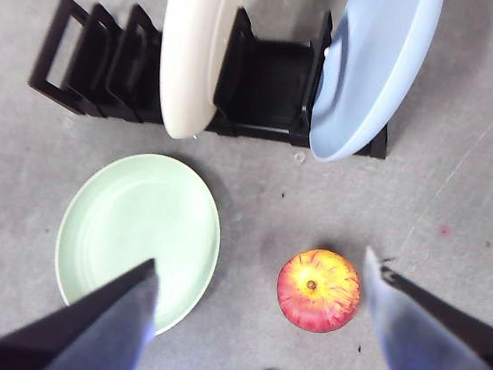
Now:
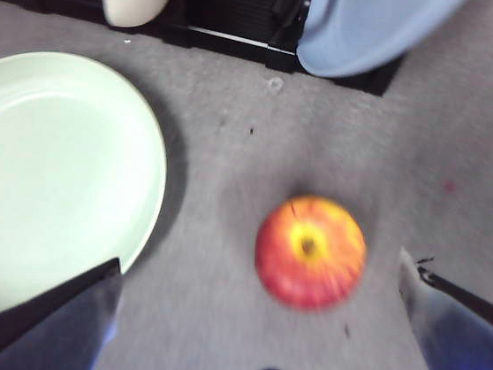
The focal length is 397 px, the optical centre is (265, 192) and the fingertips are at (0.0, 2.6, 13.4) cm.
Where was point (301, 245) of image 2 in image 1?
[305, 284]
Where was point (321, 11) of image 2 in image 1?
[329, 100]
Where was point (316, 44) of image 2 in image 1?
[324, 128]
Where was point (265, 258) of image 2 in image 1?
[281, 294]
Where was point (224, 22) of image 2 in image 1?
[258, 117]
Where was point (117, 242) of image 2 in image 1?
[192, 280]
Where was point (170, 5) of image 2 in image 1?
[218, 114]
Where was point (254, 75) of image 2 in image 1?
[283, 152]
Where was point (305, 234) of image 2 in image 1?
[308, 276]
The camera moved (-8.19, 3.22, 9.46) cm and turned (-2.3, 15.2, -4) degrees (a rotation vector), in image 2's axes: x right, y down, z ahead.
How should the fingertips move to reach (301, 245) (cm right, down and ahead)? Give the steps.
Match in image 1: (305, 284)
Lens distortion: small
With the camera's turn undone = (305, 284) rotated by (2.3, -15.2, 4) degrees = (193, 267)
Shift in x = 193 - 301 = -108 px
Pixels from centre = 193 - 265 = -72 px
Depth = (focal length · move right - pixels from centre · move ahead) / shift = (397 · (-8.19) - (-72) · 9.46) / (-108) = (-3251.43 - (-681.12)) / (-108) = -2570.31 / (-108) = 23.8 cm
Right of the camera = (x - centre x) · depth / focal length = (301 - 265) · 23.8 / 397 = 2.2 cm
Down from the camera = (y - centre y) · depth / focal length = (245 - 192) · 23.8 / 397 = 3.2 cm
From the fingertips = (right, down, depth) - fingertips = (2.2, 3.2, 23.8) - (0.0, 2.6, 13.4) = (2.2, 0.6, 10.4) cm
If I closed now, would that point be between the fingertips? no
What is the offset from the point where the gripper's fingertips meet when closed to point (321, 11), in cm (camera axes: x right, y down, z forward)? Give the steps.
Match in image 1: (329, 100)
Lens distortion: small
With the camera's turn undone = (329, 100) rotated by (2.3, -15.2, 4) degrees = (230, 85)
Shift in x = 230 - 321 = -91 px
Pixels from centre = 230 - 265 = -35 px
Depth = (focal length · move right - pixels from centre · move ahead) / shift = (397 · (-8.19) - (-35) · 9.46) / (-91) = (-3251.43 - (-331.1)) / (-91) = -2920.33 / (-91) = 32.1 cm
Right of the camera = (x - centre x) · depth / focal length = (321 - 265) · 32.1 / 397 = 4.5 cm
Down from the camera = (y - centre y) · depth / focal length = (11 - 192) · 32.1 / 397 = -14.6 cm
From the fingertips = (right, down, depth) - fingertips = (4.5, -14.6, 32.1) - (0.0, 2.6, 13.4) = (4.5, -17.2, 18.7) cm
If I closed now, would that point be between the fingertips? no
